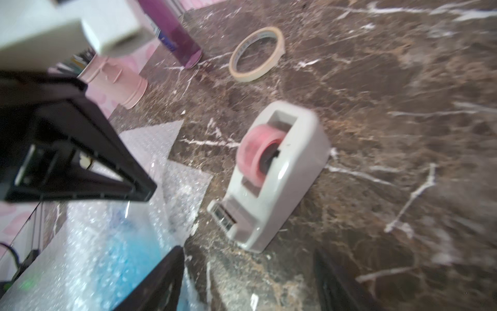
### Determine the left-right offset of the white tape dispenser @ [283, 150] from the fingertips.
right 26 mm

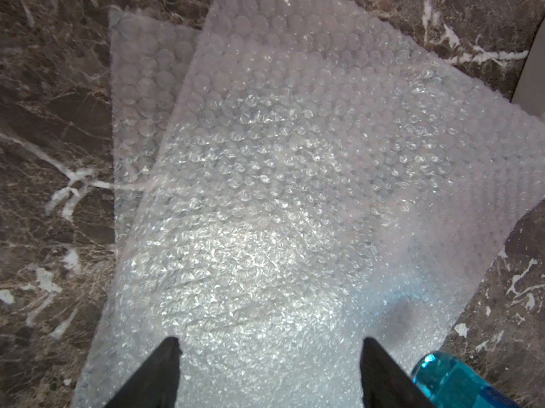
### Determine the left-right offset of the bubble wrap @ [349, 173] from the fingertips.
right 60 mm

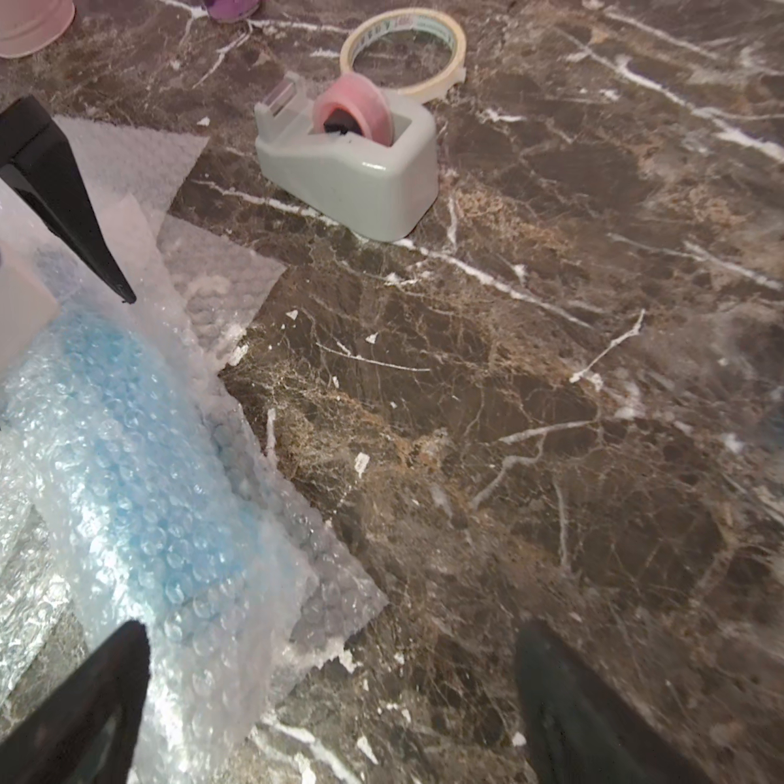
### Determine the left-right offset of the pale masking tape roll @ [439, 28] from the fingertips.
right 81 mm

